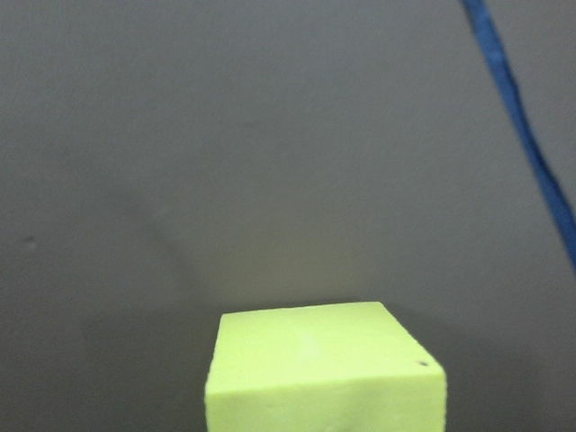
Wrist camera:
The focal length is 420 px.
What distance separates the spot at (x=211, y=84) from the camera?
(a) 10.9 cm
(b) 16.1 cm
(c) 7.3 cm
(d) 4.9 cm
b
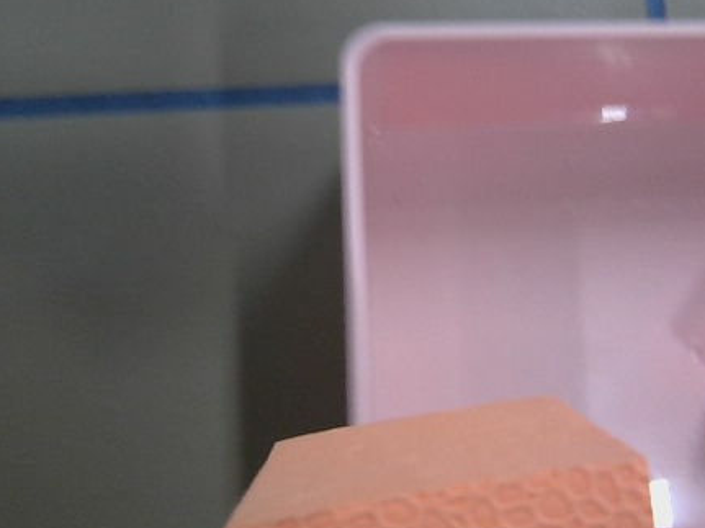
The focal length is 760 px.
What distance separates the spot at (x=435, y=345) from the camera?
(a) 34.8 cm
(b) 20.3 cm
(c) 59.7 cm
a
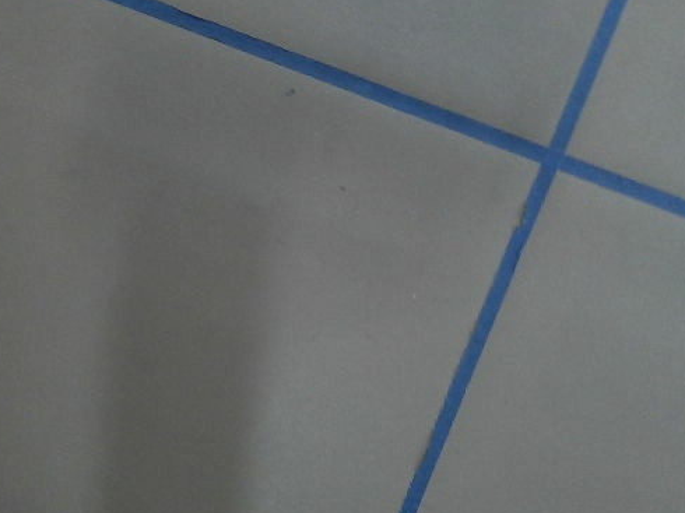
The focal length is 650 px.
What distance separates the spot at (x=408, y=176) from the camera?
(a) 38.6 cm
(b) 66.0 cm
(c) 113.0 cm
a
